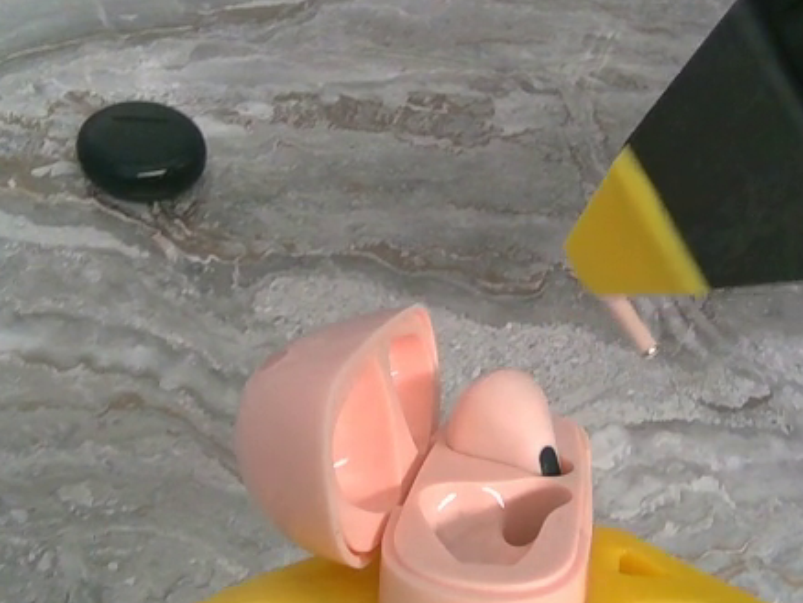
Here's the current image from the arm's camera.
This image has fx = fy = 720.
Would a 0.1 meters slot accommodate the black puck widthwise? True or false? True
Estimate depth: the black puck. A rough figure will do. 0.29 meters
